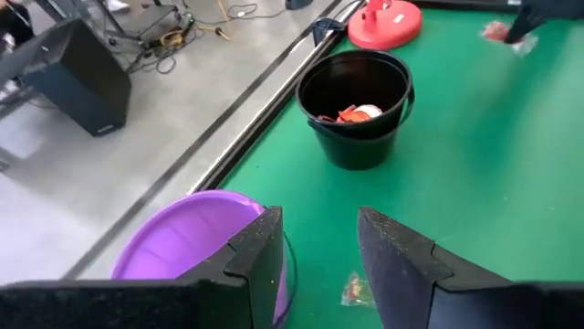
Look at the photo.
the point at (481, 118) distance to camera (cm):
43.8
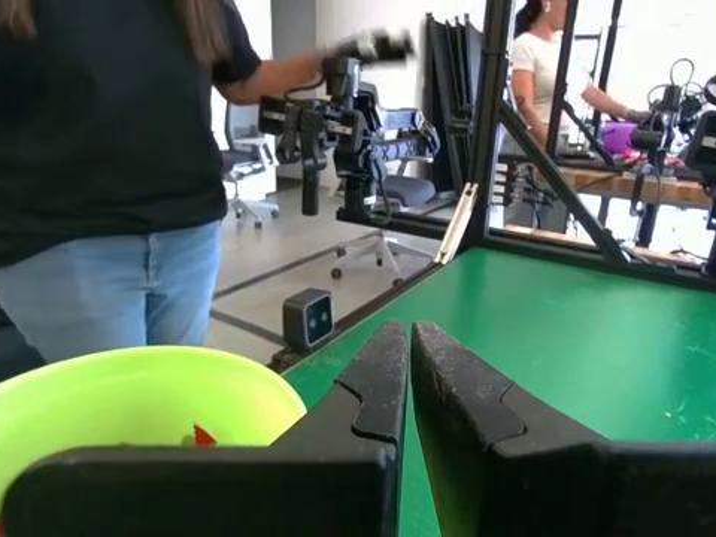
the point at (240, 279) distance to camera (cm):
285.4
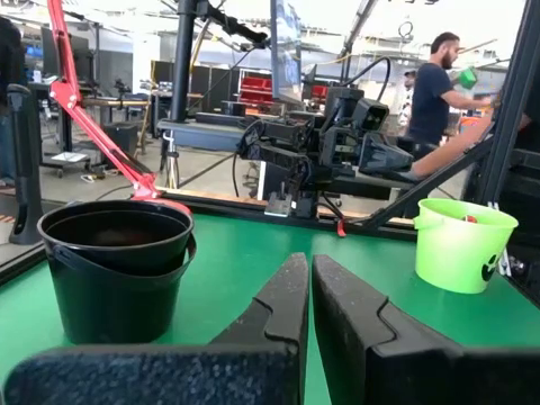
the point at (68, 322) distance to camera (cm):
35.2
